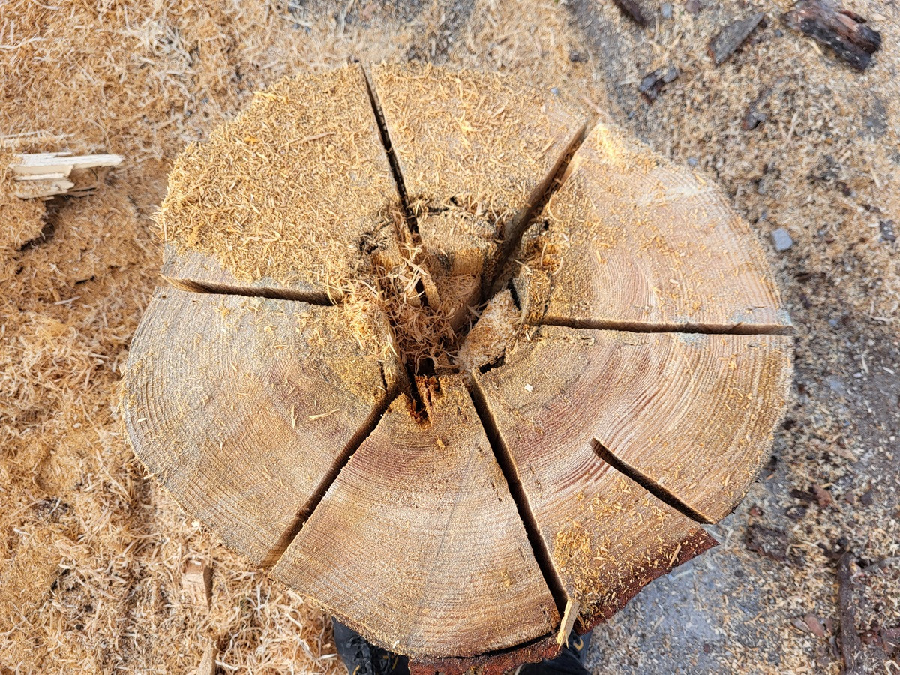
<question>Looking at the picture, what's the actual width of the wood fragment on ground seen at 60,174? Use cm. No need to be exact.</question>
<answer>4 centimeters.</answer>
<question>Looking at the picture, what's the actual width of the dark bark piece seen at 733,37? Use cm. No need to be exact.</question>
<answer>2 centimeters.</answer>
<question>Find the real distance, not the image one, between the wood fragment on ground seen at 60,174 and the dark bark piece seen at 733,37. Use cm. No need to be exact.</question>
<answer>65 centimeters.</answer>
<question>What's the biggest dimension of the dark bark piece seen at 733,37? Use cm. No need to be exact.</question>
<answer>7 centimeters.</answer>
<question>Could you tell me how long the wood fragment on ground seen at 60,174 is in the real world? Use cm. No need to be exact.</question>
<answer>10 centimeters.</answer>
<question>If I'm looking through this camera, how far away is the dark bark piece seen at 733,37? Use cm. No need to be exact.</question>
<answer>63 centimeters.</answer>
